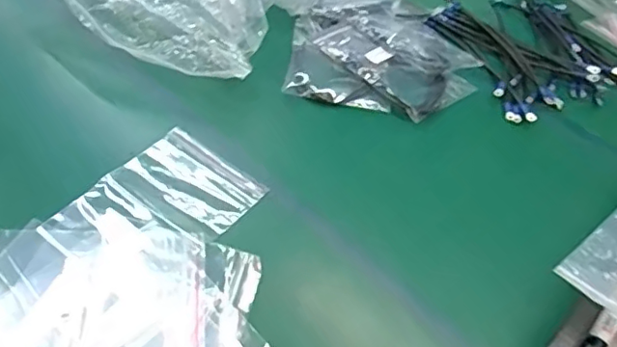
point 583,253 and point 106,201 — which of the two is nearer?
point 583,253

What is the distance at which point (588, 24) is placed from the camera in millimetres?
830

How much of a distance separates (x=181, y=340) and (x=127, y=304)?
5.2 cm

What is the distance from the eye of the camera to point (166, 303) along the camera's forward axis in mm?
433

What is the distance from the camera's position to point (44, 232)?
1.499 feet

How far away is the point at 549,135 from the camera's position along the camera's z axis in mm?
650

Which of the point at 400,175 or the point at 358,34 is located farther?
the point at 358,34

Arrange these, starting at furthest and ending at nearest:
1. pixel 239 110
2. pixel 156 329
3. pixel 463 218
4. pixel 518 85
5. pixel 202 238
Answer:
pixel 518 85, pixel 239 110, pixel 463 218, pixel 202 238, pixel 156 329

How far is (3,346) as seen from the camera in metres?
0.387

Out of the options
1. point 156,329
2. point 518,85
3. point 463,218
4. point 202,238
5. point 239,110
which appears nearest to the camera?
point 156,329

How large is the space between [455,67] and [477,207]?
204 mm

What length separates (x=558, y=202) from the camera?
1.921ft

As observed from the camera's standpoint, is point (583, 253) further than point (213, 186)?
No

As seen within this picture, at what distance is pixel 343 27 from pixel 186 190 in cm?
31.7

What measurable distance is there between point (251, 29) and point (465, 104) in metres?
0.257

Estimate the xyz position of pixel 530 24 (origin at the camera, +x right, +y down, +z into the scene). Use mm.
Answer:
(299, -205, 809)

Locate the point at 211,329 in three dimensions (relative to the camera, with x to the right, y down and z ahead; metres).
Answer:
(-0.072, 0.114, 0.423)

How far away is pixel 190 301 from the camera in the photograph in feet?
1.435

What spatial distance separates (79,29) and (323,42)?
0.963 feet

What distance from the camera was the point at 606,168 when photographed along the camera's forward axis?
625 mm

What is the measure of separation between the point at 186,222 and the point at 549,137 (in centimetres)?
40.1

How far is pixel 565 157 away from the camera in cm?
62.8

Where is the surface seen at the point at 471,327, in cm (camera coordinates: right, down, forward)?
(12.7, 12.1, 48.5)
